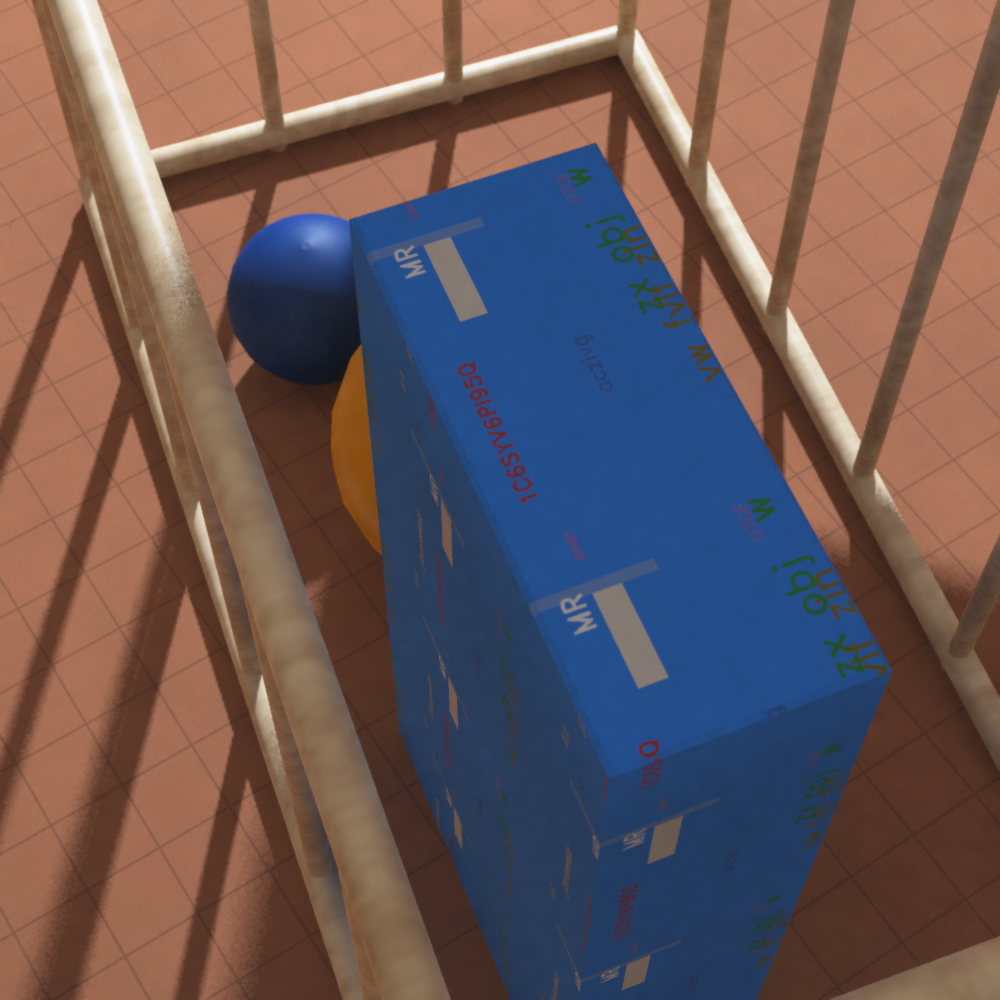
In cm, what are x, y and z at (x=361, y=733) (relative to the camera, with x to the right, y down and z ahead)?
(-3.0, 5.0, 41.7)

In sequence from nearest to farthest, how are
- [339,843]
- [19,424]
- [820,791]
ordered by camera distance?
[339,843] < [820,791] < [19,424]

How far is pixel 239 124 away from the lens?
505 mm

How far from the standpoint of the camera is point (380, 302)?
0.27 meters

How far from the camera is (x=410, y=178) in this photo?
496mm

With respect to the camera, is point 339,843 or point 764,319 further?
point 764,319

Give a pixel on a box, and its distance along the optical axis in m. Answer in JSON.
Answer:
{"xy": [597, 595], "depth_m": 0.237}

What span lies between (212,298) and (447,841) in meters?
0.15

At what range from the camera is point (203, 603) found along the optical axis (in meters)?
0.43

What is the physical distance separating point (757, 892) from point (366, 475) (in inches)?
5.49

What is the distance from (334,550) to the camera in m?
0.44

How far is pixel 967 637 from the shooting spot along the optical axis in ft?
1.34

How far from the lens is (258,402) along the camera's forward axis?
0.46 metres

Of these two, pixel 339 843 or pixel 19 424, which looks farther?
pixel 19 424

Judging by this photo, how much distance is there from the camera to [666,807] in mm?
242

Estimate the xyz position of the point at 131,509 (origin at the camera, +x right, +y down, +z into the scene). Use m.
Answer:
(-0.085, 0.002, 0.445)

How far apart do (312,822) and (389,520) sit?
7.2 centimetres

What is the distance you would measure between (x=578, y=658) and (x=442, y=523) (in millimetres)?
50
